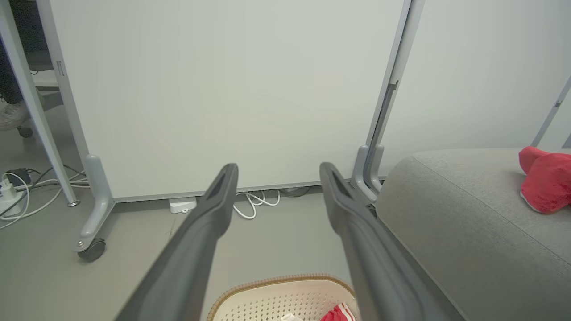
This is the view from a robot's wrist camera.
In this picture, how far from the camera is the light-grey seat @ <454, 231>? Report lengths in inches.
17.9 inches
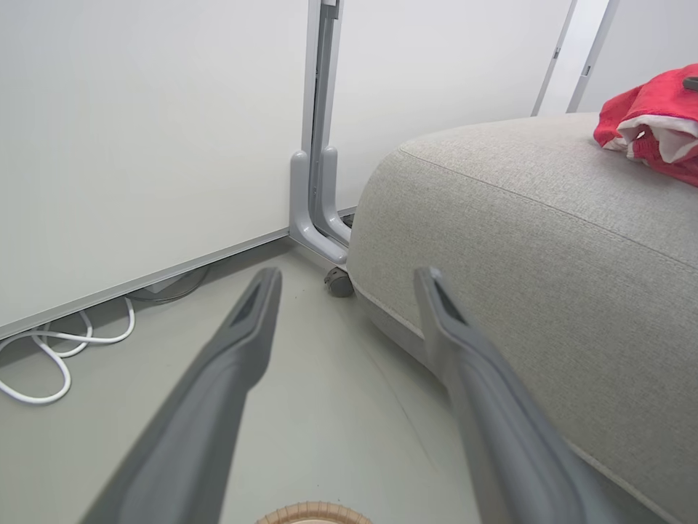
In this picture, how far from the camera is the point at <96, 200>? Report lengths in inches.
18.9 inches
